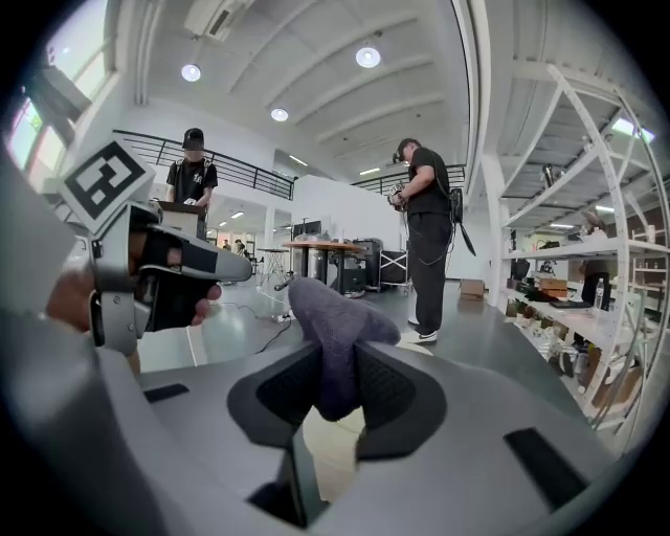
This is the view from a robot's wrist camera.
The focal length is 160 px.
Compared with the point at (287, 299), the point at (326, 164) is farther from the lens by four hundred eighty-six centimetres.
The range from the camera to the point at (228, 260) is fourteen centimetres.
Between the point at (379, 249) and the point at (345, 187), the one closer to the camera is the point at (379, 249).
